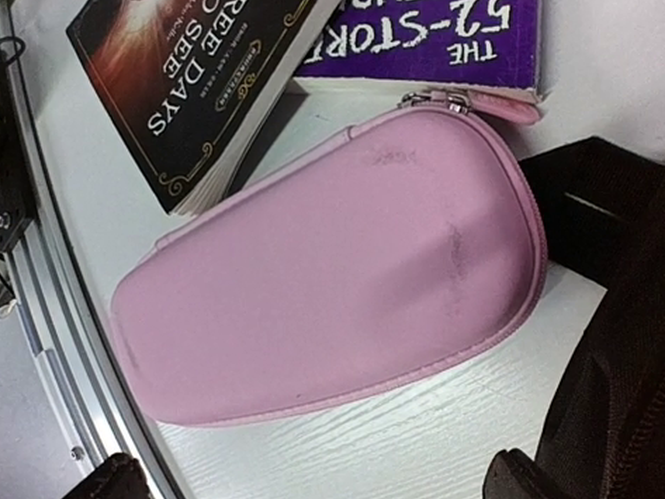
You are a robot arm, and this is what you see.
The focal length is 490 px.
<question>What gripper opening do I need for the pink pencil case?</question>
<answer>Close to 9.8 centimetres.</answer>
